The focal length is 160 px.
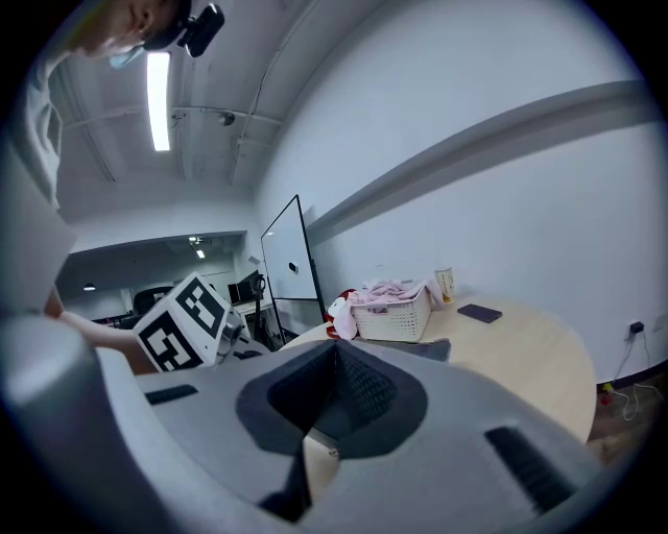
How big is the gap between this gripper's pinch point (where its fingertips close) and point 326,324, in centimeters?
76.8

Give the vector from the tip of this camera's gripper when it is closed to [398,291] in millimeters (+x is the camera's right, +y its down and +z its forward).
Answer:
(255, 58, 486)

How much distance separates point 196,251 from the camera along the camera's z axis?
403.6 cm

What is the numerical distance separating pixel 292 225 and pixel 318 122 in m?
0.961

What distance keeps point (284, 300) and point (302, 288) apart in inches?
53.05

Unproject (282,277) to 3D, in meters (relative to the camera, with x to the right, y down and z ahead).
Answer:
(-0.593, 0.161, 1.709)

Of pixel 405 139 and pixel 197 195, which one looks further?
pixel 197 195

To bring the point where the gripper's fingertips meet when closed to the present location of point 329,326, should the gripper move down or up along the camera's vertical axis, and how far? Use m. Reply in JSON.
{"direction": "down", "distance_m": 0.247}

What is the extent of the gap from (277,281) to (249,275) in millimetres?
2481

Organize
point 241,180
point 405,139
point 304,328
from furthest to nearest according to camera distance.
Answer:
point 241,180 > point 304,328 > point 405,139

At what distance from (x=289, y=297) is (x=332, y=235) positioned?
2.667 feet

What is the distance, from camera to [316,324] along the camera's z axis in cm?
182.4

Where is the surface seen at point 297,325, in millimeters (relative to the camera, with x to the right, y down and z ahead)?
(-570, 955, 2282)

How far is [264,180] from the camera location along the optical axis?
223.2 cm

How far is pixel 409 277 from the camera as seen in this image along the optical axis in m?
0.915

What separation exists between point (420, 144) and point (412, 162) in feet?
0.333

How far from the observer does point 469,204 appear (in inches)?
23.57

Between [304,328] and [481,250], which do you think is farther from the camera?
[304,328]

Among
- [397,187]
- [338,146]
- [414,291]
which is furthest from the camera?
[338,146]

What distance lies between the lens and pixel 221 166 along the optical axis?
2287mm

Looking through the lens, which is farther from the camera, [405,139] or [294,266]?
[294,266]

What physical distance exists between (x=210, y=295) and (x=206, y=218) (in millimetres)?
3196

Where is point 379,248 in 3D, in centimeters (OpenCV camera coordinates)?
(30.1, -10.2, 105.3)

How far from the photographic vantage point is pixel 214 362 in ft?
0.331

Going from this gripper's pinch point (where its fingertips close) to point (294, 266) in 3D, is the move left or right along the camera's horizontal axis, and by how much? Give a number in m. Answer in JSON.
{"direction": "left", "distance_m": 0.360}

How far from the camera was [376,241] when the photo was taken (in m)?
1.064

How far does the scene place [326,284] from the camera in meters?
1.587
